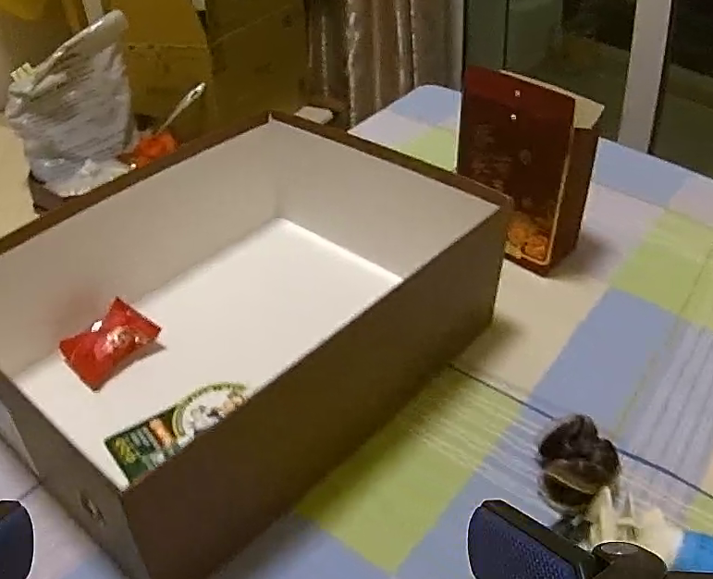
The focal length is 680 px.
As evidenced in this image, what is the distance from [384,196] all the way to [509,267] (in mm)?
130

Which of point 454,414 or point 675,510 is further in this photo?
point 454,414

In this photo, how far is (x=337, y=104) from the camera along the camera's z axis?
1762 millimetres

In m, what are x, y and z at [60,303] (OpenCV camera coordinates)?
(-0.216, 0.009, 0.475)

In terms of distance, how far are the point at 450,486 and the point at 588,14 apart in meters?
3.09

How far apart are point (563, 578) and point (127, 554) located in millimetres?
274

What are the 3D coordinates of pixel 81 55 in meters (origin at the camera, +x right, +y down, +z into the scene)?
(-0.476, -0.431, 1.118)

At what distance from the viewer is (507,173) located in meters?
0.55

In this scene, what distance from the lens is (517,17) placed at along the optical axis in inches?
104.03

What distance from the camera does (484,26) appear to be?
244.1 centimetres

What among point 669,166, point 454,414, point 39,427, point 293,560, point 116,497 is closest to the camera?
point 116,497

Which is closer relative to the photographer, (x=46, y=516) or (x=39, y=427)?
(x=39, y=427)

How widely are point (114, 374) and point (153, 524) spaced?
209mm

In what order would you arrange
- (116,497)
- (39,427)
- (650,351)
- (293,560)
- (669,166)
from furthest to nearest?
(669,166)
(650,351)
(293,560)
(39,427)
(116,497)

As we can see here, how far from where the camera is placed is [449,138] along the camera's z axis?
2.534 ft

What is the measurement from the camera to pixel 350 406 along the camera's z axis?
1.300 ft

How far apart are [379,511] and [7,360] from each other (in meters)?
0.28

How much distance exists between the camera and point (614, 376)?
48.8 cm

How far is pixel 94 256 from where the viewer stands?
0.48 meters

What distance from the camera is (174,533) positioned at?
307 mm

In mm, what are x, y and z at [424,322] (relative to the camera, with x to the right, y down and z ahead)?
(42, 20, 427)

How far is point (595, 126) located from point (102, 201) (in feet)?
1.26

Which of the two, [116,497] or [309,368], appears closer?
[116,497]
